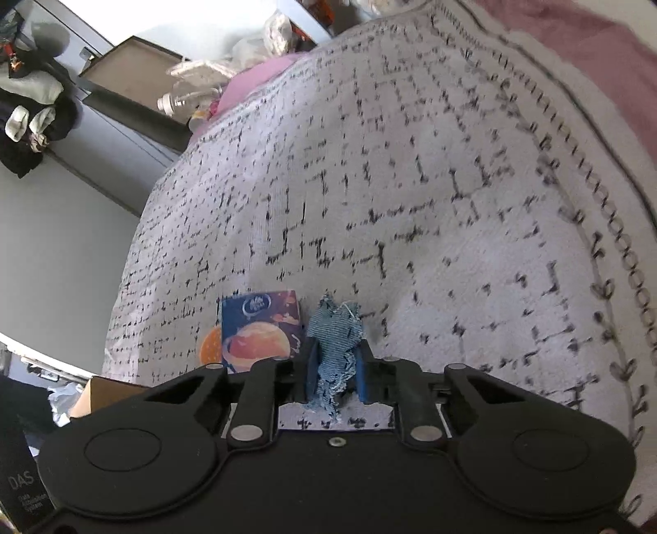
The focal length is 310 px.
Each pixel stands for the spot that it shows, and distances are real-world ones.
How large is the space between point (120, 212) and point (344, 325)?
176.3cm

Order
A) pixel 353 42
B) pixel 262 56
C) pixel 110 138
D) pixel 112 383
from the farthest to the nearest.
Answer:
pixel 110 138
pixel 262 56
pixel 353 42
pixel 112 383

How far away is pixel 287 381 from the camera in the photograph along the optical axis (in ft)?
0.301

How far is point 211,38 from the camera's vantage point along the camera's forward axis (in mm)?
755

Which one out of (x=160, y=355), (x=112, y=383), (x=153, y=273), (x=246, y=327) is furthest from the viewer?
(x=153, y=273)

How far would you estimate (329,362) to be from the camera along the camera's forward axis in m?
0.132

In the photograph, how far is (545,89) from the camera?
17.1cm

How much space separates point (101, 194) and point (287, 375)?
70.53 inches

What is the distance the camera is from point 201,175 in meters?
0.458

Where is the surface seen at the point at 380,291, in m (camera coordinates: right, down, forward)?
(0.025, 0.012, 0.181)

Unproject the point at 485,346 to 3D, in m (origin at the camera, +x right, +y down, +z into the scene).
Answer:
(0.075, 0.038, 0.138)

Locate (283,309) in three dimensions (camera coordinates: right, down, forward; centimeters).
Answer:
(-3.2, 2.3, 18.3)

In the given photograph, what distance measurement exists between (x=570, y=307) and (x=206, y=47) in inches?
46.50

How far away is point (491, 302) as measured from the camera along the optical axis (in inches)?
5.71

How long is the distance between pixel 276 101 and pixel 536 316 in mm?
441

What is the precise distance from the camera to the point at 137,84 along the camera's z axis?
25.11 inches

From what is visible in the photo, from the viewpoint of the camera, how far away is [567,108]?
6.15 inches

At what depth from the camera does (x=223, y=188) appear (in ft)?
1.261

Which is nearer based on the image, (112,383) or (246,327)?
(246,327)

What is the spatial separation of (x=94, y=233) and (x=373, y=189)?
1.613 meters

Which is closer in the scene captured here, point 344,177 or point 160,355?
point 344,177

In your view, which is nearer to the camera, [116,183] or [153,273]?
[153,273]

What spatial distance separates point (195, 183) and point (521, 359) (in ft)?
1.648
